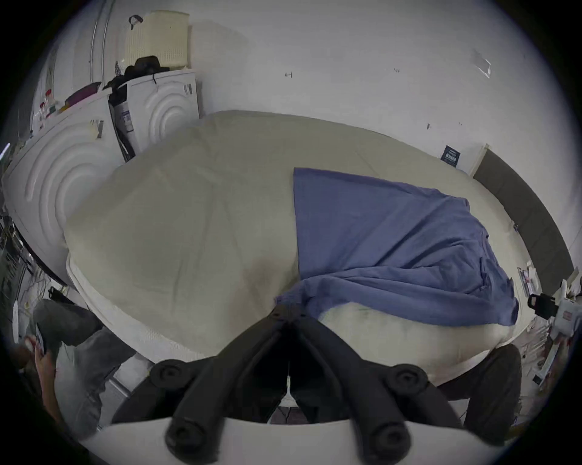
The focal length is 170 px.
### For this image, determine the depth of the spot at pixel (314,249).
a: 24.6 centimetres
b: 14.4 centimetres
a

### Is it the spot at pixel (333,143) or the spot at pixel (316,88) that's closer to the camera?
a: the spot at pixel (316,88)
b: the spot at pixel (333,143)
b

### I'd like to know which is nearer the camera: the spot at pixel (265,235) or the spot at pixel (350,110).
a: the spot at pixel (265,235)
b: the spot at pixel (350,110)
a

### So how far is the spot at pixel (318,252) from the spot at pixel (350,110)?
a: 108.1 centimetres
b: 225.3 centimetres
a

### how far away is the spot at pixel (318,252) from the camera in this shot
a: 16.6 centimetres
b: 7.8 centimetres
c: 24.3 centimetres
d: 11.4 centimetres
c

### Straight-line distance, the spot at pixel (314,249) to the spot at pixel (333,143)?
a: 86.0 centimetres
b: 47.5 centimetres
b

